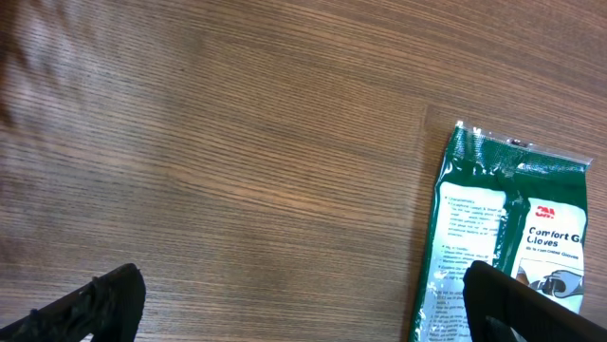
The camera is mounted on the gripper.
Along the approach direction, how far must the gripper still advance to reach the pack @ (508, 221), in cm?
13.0
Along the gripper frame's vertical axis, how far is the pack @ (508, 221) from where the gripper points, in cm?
down: 7.0
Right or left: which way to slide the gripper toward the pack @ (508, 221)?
right
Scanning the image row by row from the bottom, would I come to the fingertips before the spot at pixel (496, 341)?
no
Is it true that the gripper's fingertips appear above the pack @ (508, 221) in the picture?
no
